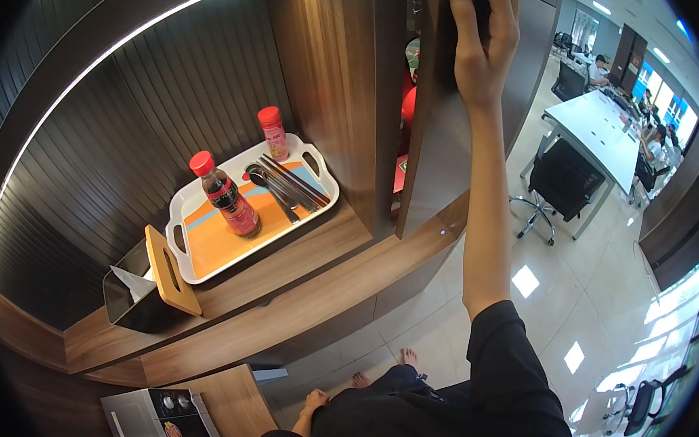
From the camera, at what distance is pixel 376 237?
441 mm

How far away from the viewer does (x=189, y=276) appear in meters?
0.40

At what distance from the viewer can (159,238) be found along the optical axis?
1.267 feet

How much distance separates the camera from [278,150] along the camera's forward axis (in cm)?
52.9

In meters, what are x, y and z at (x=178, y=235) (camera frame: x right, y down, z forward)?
(-0.374, 0.040, 0.448)

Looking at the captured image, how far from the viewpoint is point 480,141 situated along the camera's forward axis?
0.21 meters

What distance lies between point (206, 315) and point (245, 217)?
204 millimetres

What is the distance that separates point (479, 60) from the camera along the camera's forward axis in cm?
13.7

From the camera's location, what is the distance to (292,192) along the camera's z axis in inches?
19.94

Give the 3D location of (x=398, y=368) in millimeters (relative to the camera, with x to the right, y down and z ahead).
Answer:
(218, 671, 943)

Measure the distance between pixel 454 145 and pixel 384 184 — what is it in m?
0.11

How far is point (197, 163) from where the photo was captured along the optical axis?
289mm

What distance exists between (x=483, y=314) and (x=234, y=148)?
62.0 cm

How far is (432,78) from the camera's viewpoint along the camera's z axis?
182 millimetres

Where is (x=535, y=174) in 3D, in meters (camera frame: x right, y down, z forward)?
(1.335, -0.299, 1.384)
